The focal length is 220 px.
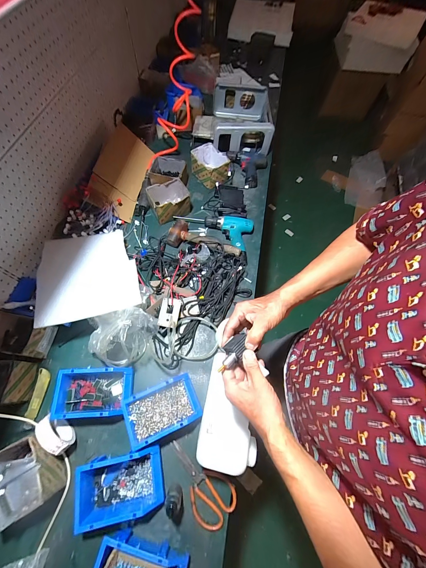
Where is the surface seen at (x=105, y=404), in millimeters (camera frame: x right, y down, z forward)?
(-291, 324, 592)

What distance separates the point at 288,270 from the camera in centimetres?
173.0

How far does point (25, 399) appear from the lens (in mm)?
602

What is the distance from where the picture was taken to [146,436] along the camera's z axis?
0.552 meters

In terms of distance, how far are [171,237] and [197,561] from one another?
858mm

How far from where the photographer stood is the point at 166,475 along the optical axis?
571mm

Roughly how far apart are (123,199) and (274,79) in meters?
1.242

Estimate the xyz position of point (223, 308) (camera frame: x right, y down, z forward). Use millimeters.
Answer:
(31, 78, 738)

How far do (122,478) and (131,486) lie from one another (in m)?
0.029

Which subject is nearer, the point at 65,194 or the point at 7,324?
the point at 7,324

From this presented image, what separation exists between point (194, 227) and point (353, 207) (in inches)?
70.21

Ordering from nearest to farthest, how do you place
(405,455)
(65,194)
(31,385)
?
(405,455)
(31,385)
(65,194)

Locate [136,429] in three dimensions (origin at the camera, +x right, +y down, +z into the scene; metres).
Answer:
(-0.195, 0.366, 0.555)

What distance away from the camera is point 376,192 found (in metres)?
2.016

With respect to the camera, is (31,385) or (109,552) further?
(31,385)

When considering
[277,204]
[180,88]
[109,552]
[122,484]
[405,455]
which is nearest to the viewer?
[405,455]

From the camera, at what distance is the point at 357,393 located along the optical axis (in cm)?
26.7

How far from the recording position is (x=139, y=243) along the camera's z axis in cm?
82.8

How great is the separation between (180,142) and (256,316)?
3.279 ft

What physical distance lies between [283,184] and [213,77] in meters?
1.088

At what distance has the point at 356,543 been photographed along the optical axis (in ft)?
0.849

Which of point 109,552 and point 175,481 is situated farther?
point 175,481

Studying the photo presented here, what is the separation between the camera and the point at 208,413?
533 mm
